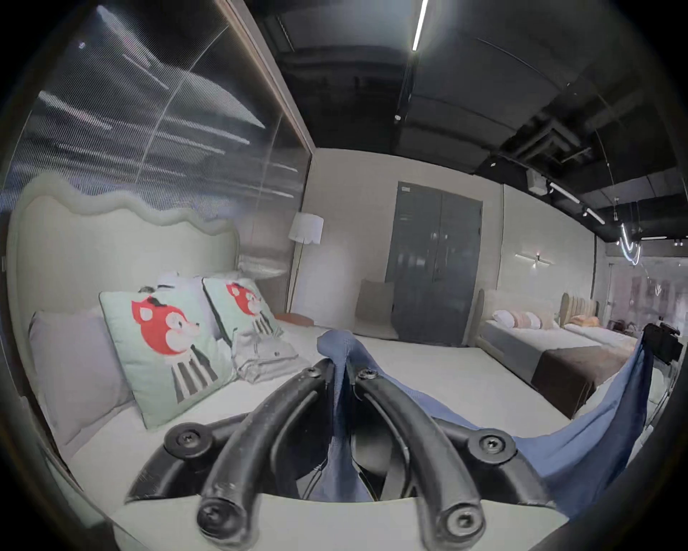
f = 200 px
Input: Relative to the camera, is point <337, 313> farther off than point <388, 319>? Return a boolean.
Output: true
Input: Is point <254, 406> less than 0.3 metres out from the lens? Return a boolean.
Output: false
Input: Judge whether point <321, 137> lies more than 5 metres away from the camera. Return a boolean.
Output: false
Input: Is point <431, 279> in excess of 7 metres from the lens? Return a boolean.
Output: false
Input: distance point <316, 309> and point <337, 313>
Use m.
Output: 0.31
